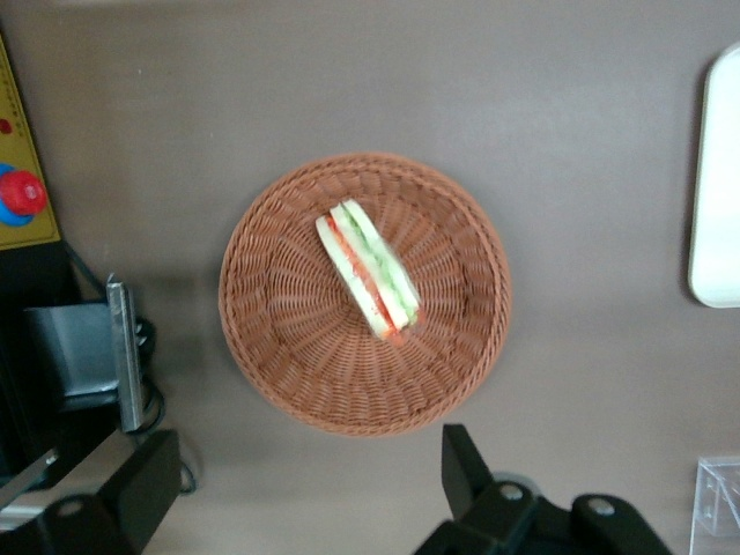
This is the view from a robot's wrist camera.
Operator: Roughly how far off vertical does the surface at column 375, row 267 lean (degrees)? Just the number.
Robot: 49
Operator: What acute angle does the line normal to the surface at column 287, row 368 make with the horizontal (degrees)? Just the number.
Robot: 35
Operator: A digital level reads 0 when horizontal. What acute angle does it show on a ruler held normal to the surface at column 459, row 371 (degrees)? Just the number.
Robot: 30
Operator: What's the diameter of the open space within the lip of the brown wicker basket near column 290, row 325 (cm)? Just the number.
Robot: 27
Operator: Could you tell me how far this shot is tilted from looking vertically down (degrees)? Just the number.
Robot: 11
